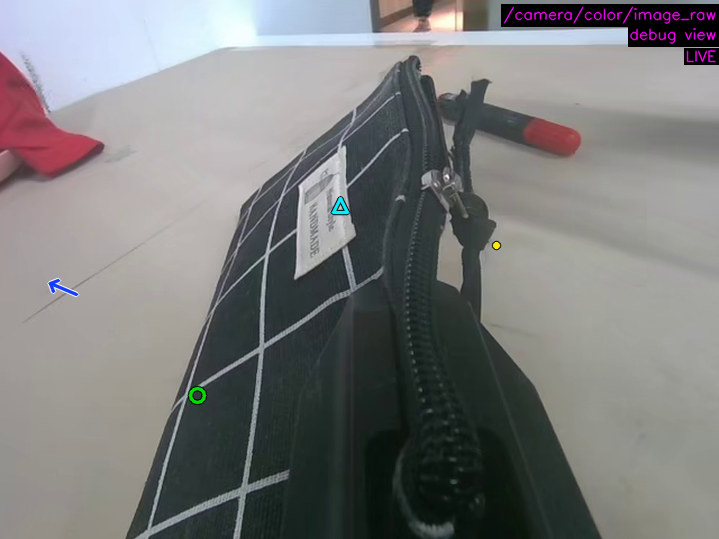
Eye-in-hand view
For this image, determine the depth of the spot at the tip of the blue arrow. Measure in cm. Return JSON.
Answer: {"estimate_cm": 25.2}
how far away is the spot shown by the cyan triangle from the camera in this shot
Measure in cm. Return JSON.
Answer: {"estimate_cm": 15.6}
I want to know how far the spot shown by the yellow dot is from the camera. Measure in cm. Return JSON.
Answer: {"estimate_cm": 21.7}
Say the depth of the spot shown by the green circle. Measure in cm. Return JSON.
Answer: {"estimate_cm": 15.2}
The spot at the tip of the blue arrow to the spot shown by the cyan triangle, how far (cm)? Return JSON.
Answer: {"estimate_cm": 19.9}
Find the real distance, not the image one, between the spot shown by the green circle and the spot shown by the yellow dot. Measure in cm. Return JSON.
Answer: {"estimate_cm": 14.9}
